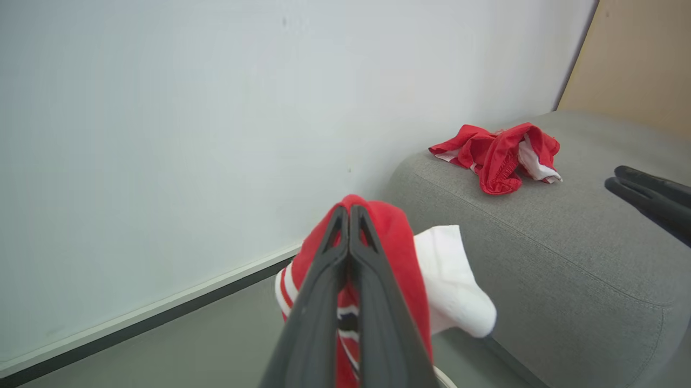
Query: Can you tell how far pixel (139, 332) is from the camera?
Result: 53.6 cm.
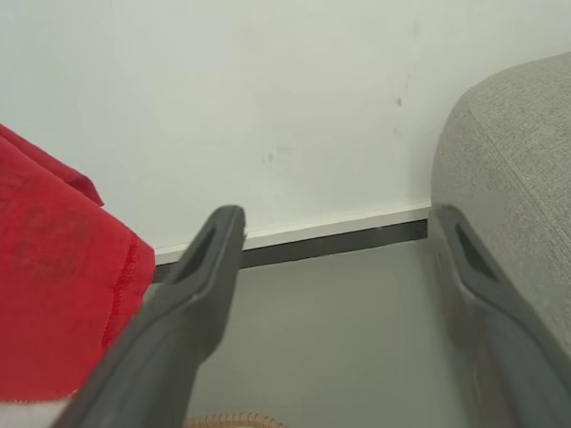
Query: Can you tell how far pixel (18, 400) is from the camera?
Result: 22.0 cm.
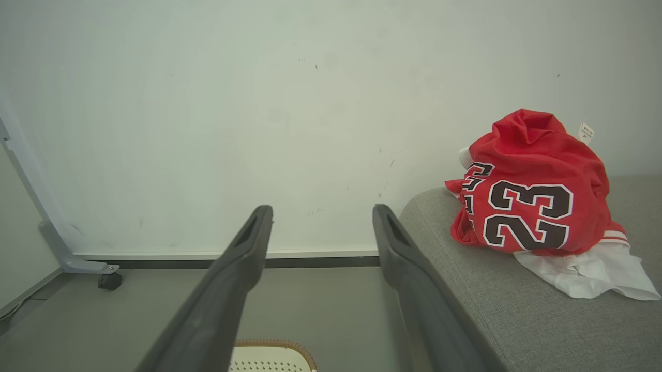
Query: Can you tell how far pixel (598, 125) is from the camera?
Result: 57.5 cm.
